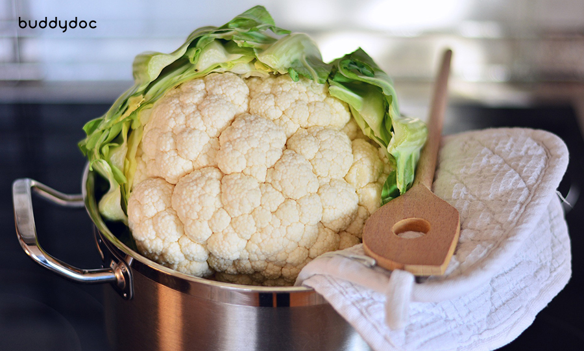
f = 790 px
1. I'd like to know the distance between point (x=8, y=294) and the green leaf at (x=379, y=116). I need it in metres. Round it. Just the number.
0.30
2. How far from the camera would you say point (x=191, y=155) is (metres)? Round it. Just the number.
0.49
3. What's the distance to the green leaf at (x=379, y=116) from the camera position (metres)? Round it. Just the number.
0.50
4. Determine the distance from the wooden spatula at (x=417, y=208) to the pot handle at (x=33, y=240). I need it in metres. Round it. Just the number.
0.23
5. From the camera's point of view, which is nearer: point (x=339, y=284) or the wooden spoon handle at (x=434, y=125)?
point (x=339, y=284)
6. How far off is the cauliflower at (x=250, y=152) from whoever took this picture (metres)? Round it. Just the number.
0.48
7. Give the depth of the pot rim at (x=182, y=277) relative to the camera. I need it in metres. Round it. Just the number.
0.43
